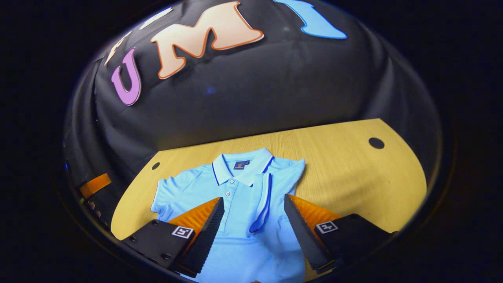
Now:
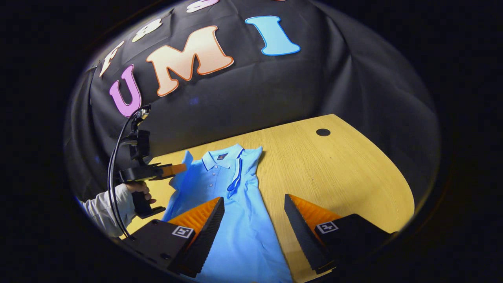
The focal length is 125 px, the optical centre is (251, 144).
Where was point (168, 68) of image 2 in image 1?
[174, 45]
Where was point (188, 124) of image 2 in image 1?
[197, 115]
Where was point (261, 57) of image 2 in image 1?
[300, 36]
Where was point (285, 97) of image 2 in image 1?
[331, 89]
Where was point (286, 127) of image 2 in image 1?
[329, 129]
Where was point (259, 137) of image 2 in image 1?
[294, 141]
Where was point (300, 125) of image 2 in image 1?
[347, 129]
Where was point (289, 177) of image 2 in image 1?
[337, 210]
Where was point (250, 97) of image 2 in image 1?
[287, 83]
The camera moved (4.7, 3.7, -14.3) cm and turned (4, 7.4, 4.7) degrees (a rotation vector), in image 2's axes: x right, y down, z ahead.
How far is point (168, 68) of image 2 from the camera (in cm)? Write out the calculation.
Match in image 1: (174, 45)
Lens distortion: too large to triangulate
Depth ≈ 33.7 cm
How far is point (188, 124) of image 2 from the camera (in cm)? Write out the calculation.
Match in image 1: (197, 115)
Lens distortion: too large to triangulate
Depth ≈ 51.9 cm
